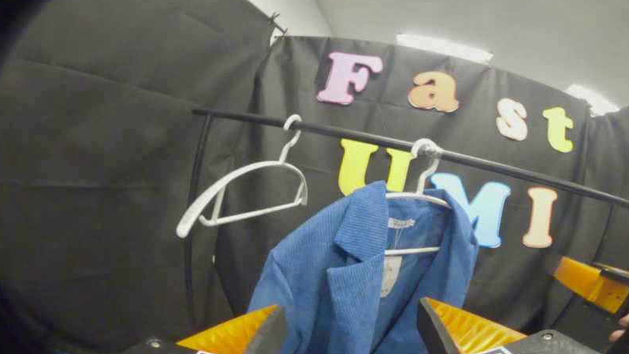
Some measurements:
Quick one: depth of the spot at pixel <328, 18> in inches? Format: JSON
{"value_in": 94.8}
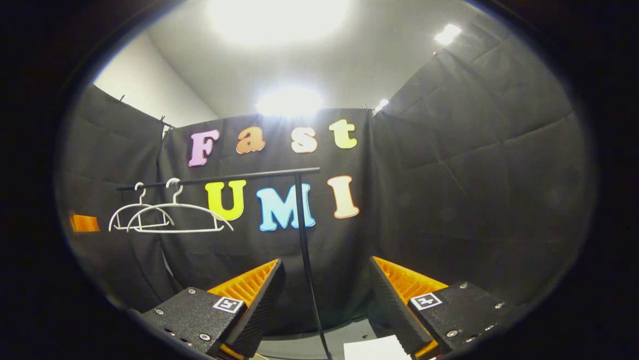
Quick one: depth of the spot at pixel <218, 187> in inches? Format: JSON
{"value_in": 42.9}
